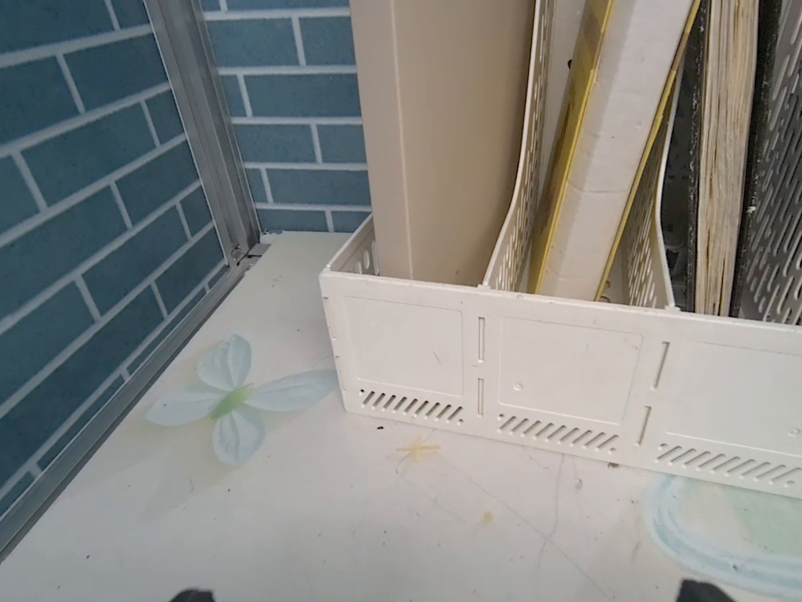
I need to know whether the cream multi-slot file organizer located at 592,371 is less than 10 inches from the hand's fingertips.
Answer:
yes
